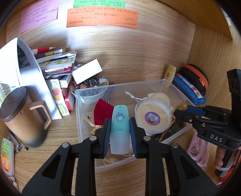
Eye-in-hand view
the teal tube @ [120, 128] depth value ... 10.7cm
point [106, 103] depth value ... 20.8cm
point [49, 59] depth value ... 14.8cm
